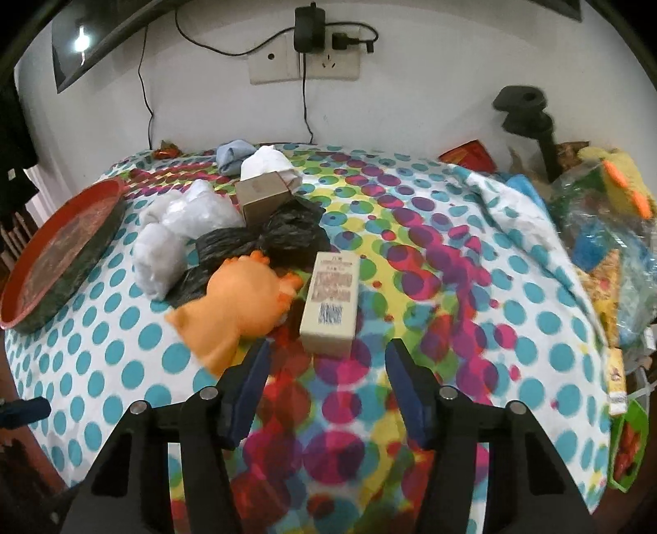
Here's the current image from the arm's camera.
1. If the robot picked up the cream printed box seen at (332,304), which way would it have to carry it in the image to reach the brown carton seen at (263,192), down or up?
Up.
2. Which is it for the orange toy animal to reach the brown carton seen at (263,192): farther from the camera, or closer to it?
Farther.
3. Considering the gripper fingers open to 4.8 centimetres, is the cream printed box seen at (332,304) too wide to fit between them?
No.
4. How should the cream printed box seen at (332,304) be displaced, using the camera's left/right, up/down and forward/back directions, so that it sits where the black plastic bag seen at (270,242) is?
Left 4.5 centimetres, up 4.1 centimetres, forward 4.0 centimetres.
